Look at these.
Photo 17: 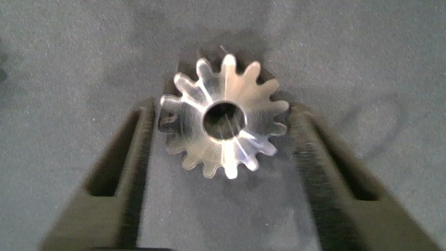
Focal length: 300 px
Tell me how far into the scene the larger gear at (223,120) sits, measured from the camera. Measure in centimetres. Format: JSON {"answer_cm": 13.3}
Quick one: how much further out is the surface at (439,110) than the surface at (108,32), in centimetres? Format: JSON {"answer_cm": 3.3}
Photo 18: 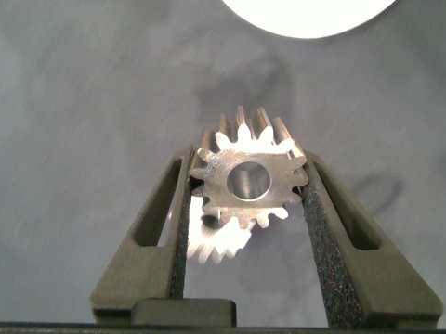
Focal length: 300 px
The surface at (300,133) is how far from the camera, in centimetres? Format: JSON {"answer_cm": 19.9}
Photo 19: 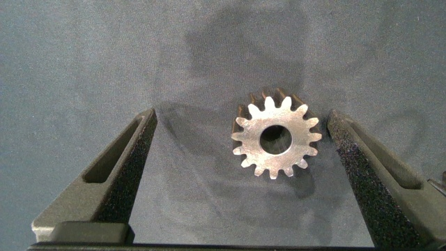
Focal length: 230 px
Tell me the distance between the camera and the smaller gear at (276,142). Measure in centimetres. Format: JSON {"answer_cm": 11.8}
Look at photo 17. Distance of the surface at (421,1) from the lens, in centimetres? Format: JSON {"answer_cm": 13.9}
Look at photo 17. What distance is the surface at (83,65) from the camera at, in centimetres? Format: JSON {"answer_cm": 13.0}
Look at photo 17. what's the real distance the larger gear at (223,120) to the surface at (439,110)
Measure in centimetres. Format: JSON {"answer_cm": 11.1}
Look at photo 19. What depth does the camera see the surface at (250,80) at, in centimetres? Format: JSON {"answer_cm": 12.3}
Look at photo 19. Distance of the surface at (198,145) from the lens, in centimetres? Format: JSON {"answer_cm": 13.9}
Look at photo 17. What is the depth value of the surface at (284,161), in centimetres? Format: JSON {"answer_cm": 16.0}
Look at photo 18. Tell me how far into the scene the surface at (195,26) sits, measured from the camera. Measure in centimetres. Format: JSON {"answer_cm": 18.4}
